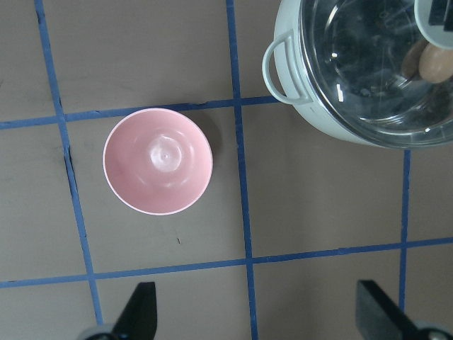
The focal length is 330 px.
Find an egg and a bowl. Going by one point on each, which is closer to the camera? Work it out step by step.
Egg: pixel (436, 59), depth ≈ 37.6 cm
Bowl: pixel (158, 157), depth ≈ 44.9 cm
Compare the depths: 37.6 < 44.9
Answer: egg
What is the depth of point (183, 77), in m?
0.436
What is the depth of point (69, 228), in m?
0.475
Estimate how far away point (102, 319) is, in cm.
50.9
